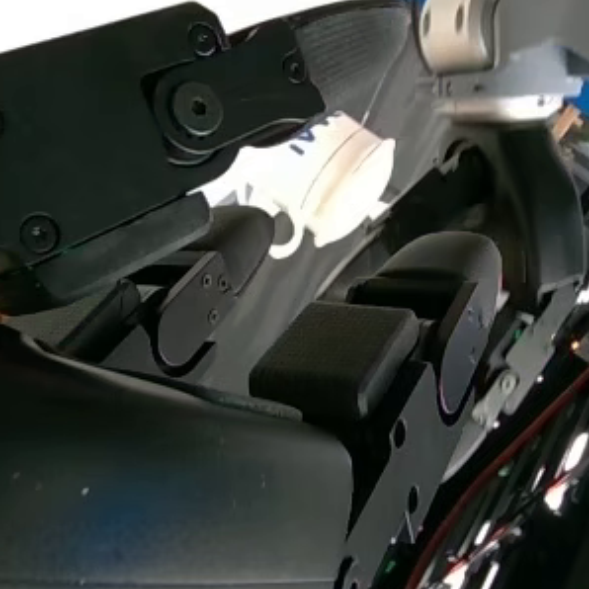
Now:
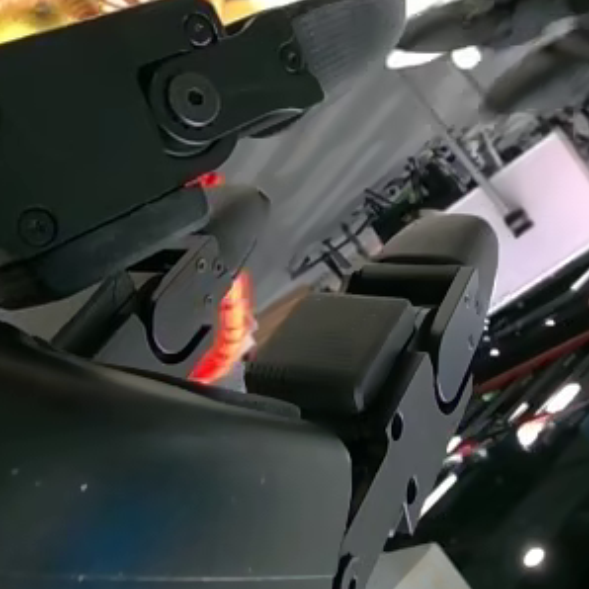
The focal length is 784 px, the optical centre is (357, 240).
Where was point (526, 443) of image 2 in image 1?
[556, 508]
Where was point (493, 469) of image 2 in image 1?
[531, 545]
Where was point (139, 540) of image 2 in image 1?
on the gripper
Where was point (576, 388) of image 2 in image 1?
[585, 437]
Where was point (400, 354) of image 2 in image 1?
on the gripper
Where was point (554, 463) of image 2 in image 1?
out of view
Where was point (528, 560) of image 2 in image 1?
out of view
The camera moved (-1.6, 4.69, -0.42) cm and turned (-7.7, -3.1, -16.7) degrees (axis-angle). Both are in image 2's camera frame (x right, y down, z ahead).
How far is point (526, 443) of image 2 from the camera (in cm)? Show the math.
In image 1: (556, 508)
Lens distortion: small
With the camera's turn undone = (556, 508) rotated by (7.7, 3.1, 16.7) degrees = (524, 449)
Parallax in y = 449 - 443 = 6 px, too small to triangulate
Estimated depth ≈ 468.7 cm
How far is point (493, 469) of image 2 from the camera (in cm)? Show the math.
In image 1: (531, 545)
Lens distortion: small
With the camera's turn undone = (531, 545) rotated by (7.7, 3.1, 16.7) degrees = (489, 474)
Parallax in y = 474 - 469 = 5 px, too small to triangulate
Estimated depth ≈ 477.4 cm
